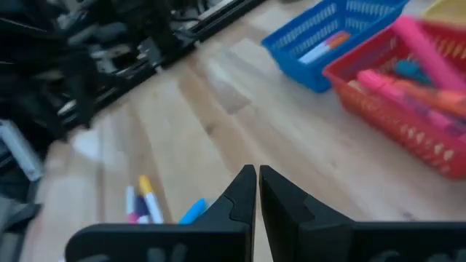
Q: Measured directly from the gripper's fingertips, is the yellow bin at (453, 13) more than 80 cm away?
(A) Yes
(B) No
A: (B)
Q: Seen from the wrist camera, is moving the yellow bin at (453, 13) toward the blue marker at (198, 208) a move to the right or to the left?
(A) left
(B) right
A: (A)
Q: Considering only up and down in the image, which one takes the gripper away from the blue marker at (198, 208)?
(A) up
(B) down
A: (A)
